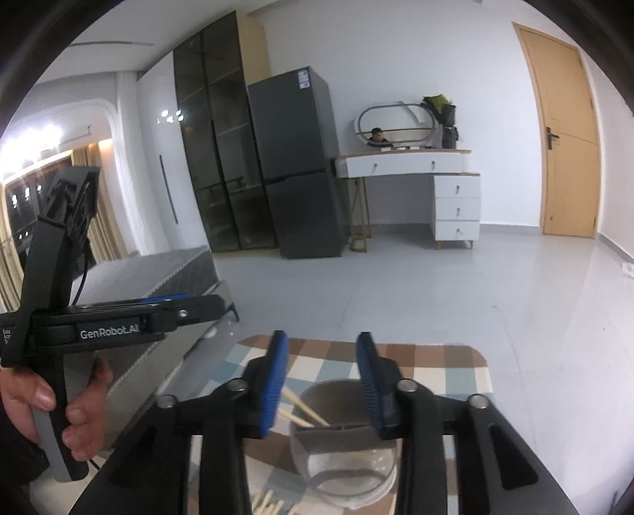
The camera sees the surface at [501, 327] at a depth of 0.9 m.
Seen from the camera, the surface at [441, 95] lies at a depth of 1.2 m.
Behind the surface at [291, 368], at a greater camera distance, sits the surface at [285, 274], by 1.2 m.
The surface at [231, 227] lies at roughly 2.0 m from the camera.
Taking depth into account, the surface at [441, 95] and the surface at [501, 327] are 1.6 m apart.
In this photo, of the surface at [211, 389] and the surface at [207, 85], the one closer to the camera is the surface at [211, 389].
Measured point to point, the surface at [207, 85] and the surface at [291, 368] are 2.2 m apart.
